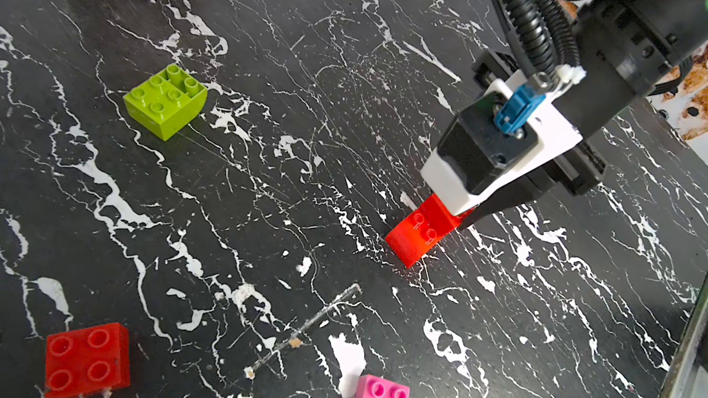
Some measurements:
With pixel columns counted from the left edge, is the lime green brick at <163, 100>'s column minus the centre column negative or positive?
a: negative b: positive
a
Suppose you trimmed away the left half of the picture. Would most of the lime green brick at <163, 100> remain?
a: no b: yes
a
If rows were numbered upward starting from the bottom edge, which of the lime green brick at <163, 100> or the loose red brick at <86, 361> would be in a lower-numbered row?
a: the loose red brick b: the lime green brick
a
